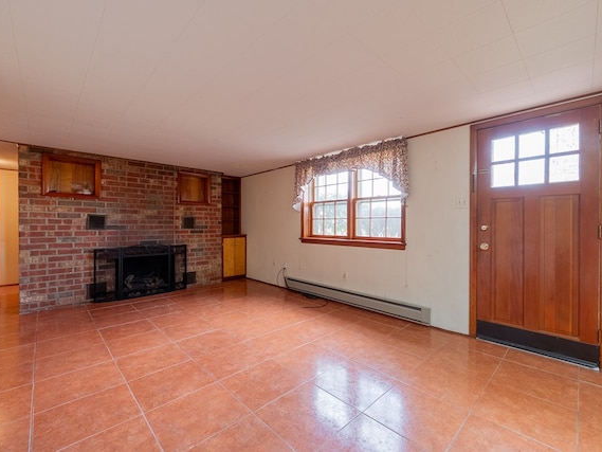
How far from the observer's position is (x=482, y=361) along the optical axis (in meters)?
2.46

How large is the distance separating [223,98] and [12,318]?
4.08 meters

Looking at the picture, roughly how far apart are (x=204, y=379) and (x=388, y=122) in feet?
9.87

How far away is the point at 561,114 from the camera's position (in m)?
2.45

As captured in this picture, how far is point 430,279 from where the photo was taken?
10.9 ft

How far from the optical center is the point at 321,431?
1670 millimetres

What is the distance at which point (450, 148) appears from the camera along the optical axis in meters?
3.12

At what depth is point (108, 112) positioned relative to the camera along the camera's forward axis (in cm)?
295

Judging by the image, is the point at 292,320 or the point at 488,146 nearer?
the point at 488,146

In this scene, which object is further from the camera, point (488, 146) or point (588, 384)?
point (488, 146)

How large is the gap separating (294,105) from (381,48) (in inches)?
42.0

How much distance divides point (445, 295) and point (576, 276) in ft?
3.81

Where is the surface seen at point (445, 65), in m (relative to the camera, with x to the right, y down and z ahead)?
(1.02, -1.13, 1.92)

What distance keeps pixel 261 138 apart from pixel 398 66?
2.11 m

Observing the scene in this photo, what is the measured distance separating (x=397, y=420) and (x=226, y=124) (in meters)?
3.13

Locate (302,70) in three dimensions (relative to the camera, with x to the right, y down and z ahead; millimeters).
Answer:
(14, -1129, 2042)

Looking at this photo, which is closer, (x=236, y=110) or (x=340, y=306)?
(x=236, y=110)

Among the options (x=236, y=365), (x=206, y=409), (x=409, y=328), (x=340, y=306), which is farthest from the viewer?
(x=340, y=306)

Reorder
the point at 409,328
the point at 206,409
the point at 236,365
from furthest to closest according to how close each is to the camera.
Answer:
the point at 409,328 > the point at 236,365 > the point at 206,409

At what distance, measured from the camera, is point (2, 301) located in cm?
474

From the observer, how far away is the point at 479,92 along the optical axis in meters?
2.30

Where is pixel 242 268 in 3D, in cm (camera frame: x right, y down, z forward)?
(-131, 97, 652)

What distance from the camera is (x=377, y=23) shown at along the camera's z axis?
5.06ft
